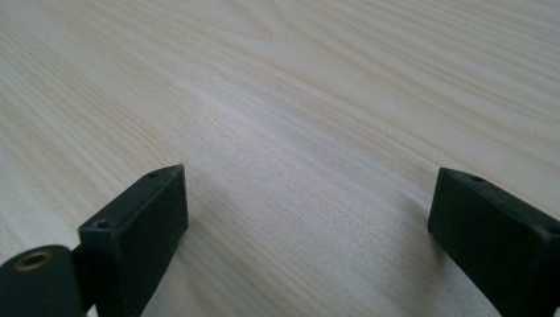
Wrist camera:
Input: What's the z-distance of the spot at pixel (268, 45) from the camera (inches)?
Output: 5.7 in
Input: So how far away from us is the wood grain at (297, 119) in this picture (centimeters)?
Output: 12.3 cm
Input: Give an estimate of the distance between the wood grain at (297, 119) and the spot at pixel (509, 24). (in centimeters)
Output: 13.0 cm
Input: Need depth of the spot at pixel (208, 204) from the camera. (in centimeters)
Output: 10.5 cm
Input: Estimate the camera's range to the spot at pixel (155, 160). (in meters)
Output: 0.113 m
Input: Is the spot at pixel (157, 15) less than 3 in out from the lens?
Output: no
